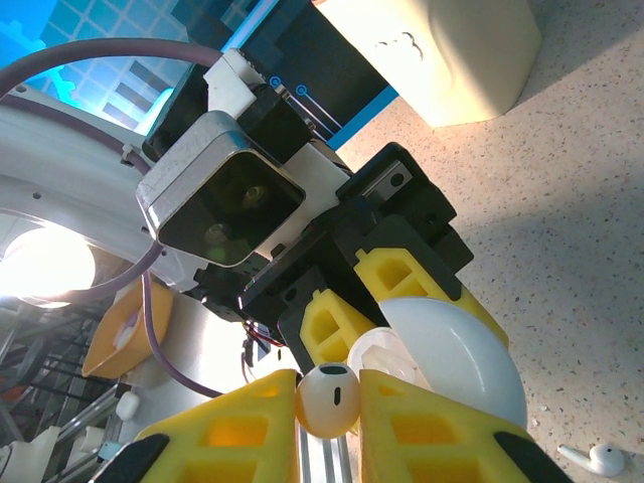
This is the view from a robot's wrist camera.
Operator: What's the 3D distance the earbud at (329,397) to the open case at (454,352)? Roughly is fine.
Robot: About 3 cm apart.
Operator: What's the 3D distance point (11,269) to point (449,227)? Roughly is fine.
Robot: About 54 cm apart.
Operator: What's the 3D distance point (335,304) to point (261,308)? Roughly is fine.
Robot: About 4 cm apart.
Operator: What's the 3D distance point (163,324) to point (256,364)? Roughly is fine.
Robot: About 33 cm apart.
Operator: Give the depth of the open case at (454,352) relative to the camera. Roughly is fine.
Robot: Depth: 9 cm.
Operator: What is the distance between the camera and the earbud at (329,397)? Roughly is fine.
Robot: 8 cm, roughly.
